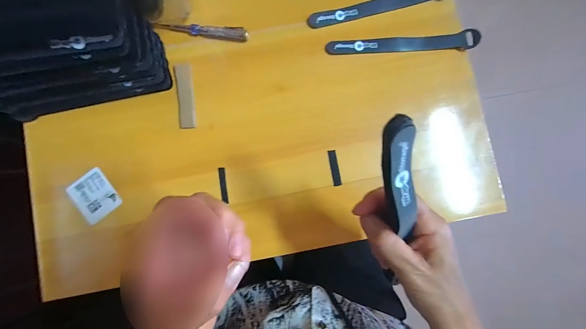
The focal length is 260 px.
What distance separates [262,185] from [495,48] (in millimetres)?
1524

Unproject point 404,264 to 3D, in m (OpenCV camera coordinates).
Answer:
(0.087, 0.078, 0.198)

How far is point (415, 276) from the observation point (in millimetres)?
198

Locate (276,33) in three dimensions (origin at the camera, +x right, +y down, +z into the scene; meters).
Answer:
(-0.022, -0.177, 0.344)

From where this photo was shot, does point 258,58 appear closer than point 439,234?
No

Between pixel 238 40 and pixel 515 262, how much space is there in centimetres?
142.2

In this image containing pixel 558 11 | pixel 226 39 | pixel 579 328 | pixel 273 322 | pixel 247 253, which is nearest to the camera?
pixel 247 253

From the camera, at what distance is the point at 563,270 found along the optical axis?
3.196 feet

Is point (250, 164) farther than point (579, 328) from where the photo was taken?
No

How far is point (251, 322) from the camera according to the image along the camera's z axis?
32.3cm

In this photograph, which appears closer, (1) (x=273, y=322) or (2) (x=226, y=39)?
(1) (x=273, y=322)

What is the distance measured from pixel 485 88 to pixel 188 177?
5.672ft

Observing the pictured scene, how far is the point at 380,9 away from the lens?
0.36 meters

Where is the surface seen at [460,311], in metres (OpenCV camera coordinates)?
(0.131, 0.115, 0.199)

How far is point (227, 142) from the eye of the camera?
337mm

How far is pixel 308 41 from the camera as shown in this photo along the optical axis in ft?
1.14

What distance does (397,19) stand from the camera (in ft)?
1.16

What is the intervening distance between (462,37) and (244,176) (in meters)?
0.35

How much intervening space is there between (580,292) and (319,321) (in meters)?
1.21

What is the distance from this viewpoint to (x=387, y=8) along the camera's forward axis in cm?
35.7

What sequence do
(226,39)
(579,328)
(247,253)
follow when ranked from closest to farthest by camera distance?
(247,253)
(226,39)
(579,328)

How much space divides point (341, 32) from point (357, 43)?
0.03 meters

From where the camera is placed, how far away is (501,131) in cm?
145.7
